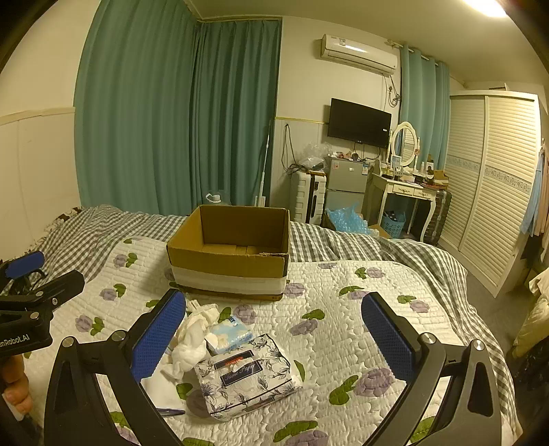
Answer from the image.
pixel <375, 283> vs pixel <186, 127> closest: pixel <375, 283>
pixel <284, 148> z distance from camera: 2.3m
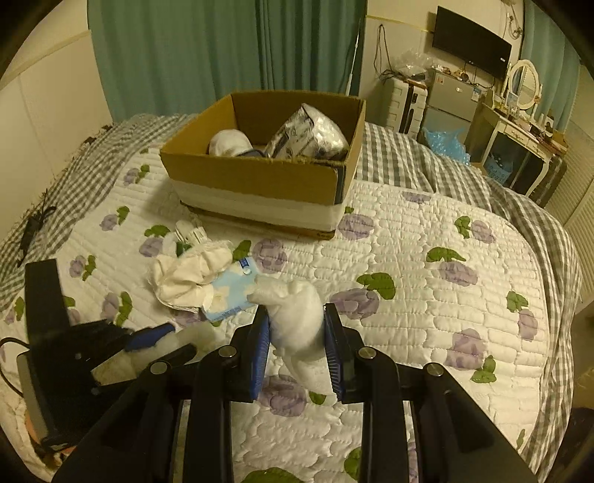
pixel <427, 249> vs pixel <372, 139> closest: pixel <427, 249>
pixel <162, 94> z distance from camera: 0.9m
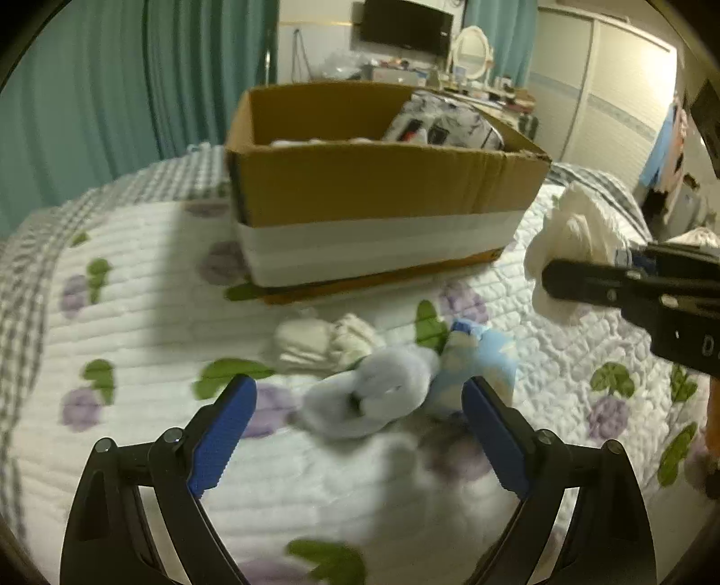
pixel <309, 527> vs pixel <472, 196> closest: pixel <309, 527>
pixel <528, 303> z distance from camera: 0.2m
